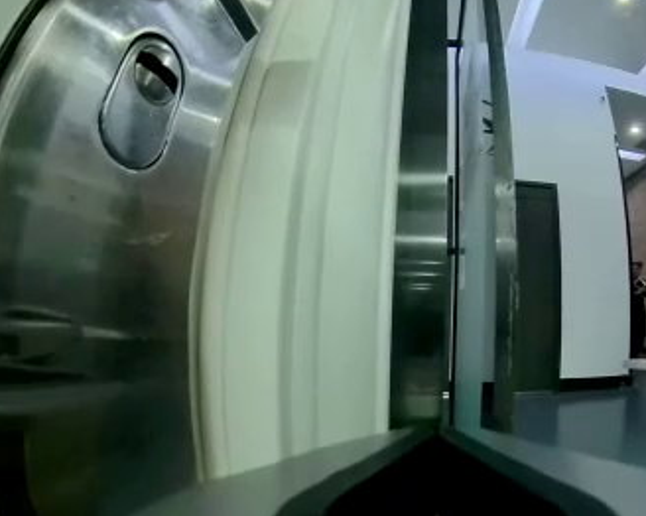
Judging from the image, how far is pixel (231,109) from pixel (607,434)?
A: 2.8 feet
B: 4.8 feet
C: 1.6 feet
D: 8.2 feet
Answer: D: 8.2 feet
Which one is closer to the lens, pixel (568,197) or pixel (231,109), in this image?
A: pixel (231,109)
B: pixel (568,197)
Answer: A: pixel (231,109)
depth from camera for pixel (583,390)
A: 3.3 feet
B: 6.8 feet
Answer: B: 6.8 feet
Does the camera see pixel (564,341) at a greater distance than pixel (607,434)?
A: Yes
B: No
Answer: A: Yes
